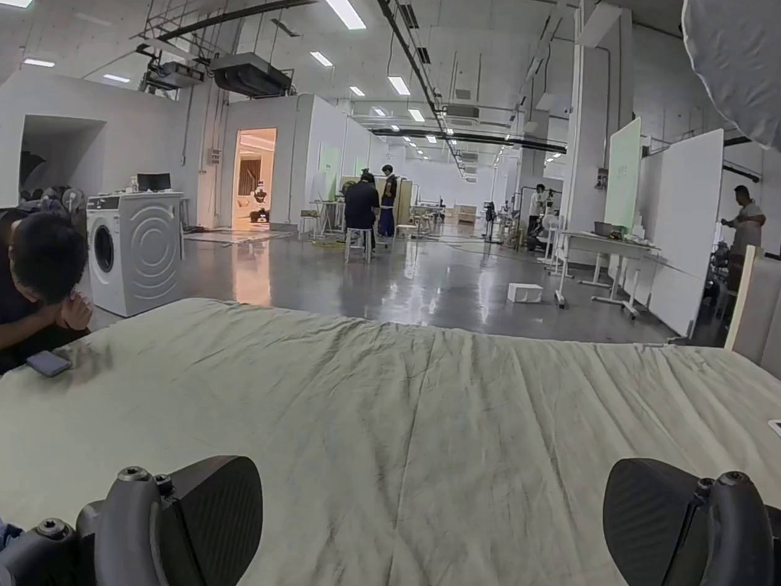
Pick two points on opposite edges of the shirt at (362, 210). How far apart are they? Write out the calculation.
Real span ≈ 59.7 cm
Opposite edges: (362, 181), (362, 228)
Span in pixels = 228 - 181 = 47 px
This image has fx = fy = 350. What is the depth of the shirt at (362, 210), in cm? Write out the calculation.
Depth = focal length * real span / span in pixels = 350 * 59.7 / 47 = 444.6 cm
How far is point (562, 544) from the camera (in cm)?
32.3
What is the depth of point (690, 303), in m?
2.395
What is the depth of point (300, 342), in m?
0.813
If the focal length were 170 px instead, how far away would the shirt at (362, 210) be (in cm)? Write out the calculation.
Depth = focal length * real span / span in pixels = 170 * 59.7 / 47 = 215.9 cm
